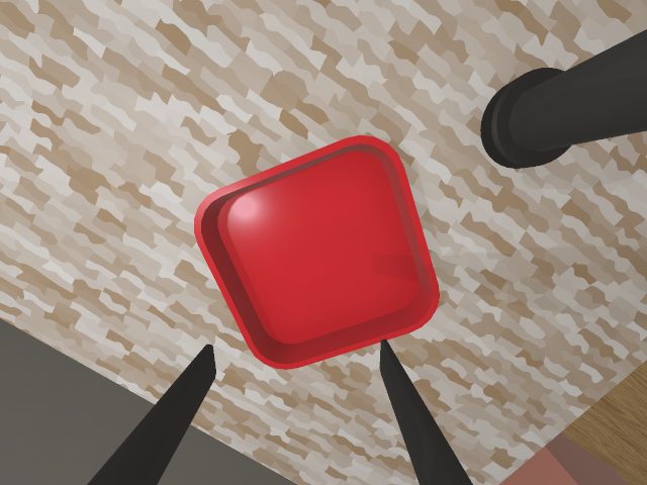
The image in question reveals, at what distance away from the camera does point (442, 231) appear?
0.883 ft

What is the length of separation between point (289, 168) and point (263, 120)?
0.242 ft

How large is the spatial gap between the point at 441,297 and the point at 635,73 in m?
0.228

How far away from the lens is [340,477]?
13.72 inches

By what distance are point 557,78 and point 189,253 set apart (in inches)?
15.35

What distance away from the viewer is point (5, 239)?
0.280m

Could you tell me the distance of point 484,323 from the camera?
292mm

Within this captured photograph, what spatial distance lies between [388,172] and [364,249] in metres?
0.089

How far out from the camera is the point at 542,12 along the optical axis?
8.80 inches

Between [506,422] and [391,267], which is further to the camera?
[506,422]

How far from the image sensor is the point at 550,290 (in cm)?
28.2

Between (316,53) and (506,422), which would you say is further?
(506,422)

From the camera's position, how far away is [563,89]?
17.3 cm

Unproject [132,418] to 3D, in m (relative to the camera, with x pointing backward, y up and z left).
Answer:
(-0.454, -0.347, 0.375)

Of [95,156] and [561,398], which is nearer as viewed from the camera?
[95,156]

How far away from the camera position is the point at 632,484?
1.265 m

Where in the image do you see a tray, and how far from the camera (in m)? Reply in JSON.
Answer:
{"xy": [320, 254], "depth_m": 0.274}

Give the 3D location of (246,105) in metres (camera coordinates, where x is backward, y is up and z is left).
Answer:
(-0.245, 0.145, 0.082)
